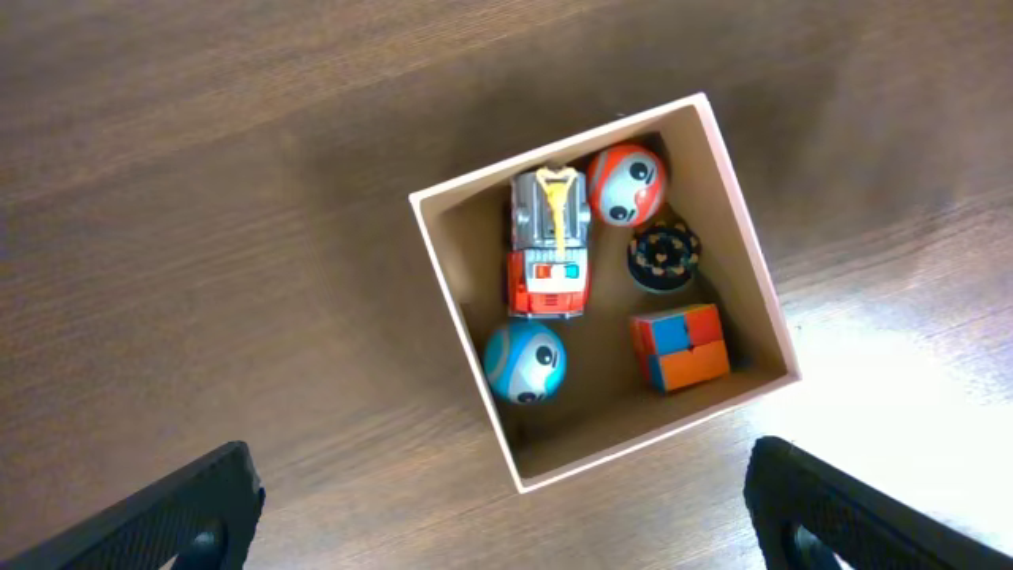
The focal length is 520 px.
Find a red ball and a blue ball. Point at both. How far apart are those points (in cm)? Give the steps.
Red ball: at (629, 182), depth ≈ 34.8 cm
Blue ball: at (523, 363), depth ≈ 34.2 cm
Gap in the image plane ≈ 14.1 cm
Depth gap = 34.8 - 34.2 = 0.6 cm
Straight-line distance = sqrt(gap in the image plane^2 + depth gap^2) = sqrt(14.1^2 + 0.6^2) = 14.1 cm
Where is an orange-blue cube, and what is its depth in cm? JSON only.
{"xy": [681, 347], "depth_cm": 36.1}
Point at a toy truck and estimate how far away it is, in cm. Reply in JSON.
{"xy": [550, 243], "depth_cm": 33.3}
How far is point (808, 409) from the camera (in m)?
0.422
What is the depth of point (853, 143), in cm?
42.3
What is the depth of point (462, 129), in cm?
40.0
